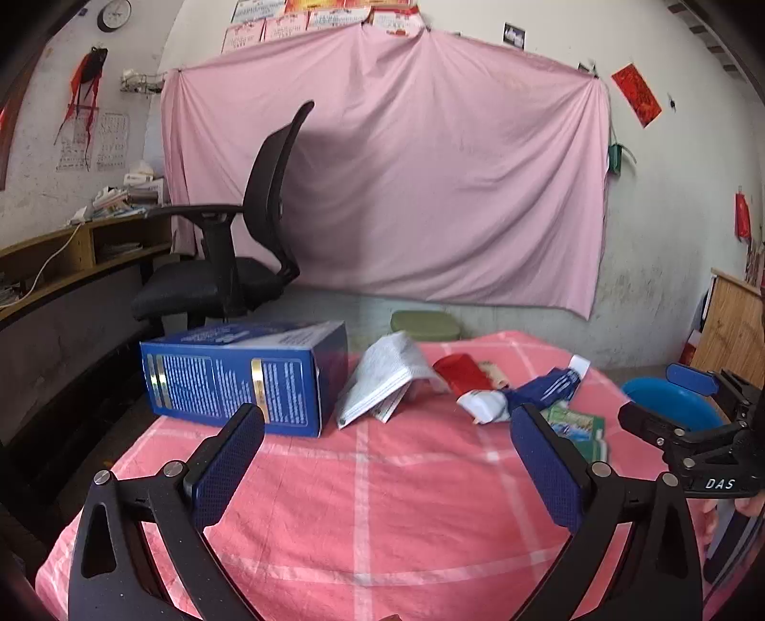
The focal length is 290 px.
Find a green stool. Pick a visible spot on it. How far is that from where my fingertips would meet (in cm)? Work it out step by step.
Where the fingertips would meet: pixel (383, 398), depth ≈ 13.1 cm
Green stool: pixel (420, 324), depth ≈ 98.0 cm
Ahead = object depth - fingertip depth = 98.0 - 13.1 = 84.9 cm
Right of the fingertips ≈ 12.5 cm
Down from the fingertips ≈ -2.6 cm
Distance = sqrt(ahead^2 + right^2 + down^2) = sqrt(84.9^2 + 12.5^2 + (-2.6)^2) = 85.9 cm
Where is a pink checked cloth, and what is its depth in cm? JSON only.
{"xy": [418, 516], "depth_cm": 15.5}
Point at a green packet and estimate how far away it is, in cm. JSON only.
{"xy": [585, 430], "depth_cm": 21.1}
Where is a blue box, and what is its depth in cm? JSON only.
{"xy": [290, 369], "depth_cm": 20.1}
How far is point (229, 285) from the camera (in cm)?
57.8
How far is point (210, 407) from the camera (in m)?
0.21
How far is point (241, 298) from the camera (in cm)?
61.3
